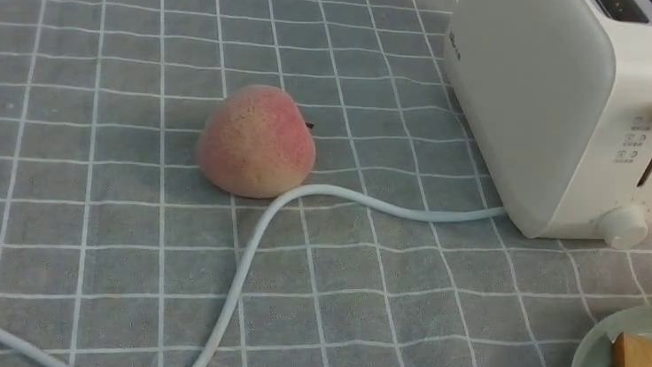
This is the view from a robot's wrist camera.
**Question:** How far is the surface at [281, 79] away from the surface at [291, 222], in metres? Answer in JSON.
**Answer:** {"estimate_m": 0.162}

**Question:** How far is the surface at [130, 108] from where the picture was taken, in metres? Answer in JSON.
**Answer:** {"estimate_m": 0.588}

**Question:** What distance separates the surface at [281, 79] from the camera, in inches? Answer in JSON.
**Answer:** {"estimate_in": 25.9}

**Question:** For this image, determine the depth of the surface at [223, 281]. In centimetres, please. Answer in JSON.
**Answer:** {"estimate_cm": 49.2}

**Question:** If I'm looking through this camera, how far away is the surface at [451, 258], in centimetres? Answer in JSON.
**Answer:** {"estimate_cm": 54.4}

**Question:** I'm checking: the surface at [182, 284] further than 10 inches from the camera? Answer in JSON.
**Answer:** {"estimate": true}

